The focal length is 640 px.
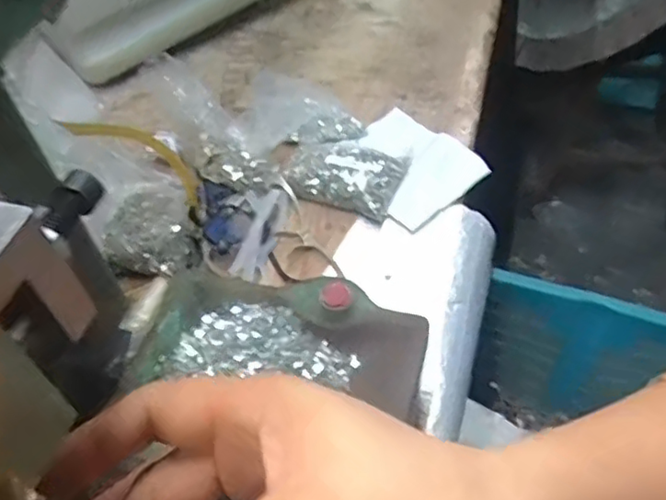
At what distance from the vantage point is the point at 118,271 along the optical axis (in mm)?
560

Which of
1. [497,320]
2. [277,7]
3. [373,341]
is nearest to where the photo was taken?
[373,341]

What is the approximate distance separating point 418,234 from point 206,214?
0.198 m

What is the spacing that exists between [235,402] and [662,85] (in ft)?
6.094

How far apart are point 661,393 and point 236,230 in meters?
0.389

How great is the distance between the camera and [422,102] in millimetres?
719

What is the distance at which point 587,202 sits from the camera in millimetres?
1578

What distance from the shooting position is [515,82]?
151.9 cm

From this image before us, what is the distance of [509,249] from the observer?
1714 millimetres

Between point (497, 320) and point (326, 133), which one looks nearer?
point (326, 133)

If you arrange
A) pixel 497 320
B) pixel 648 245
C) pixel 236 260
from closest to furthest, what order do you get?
pixel 236 260, pixel 497 320, pixel 648 245

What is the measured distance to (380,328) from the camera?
0.434 m

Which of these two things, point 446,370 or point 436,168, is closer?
point 446,370

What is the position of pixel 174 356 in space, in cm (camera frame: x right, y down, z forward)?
(-10.8, 7.2, 43.2)

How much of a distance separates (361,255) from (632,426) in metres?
0.323

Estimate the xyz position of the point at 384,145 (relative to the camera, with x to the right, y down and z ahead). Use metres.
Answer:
(0.054, -0.109, 0.665)

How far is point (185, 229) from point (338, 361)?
0.217 metres

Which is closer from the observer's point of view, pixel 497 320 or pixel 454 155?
pixel 454 155

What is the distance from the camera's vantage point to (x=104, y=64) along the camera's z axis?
28.40 inches

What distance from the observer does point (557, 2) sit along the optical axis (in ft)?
3.843

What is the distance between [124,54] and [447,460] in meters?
0.670

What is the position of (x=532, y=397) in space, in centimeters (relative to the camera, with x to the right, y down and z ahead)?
(38.1, 28.3, 121.7)

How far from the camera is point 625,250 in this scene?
1620 mm
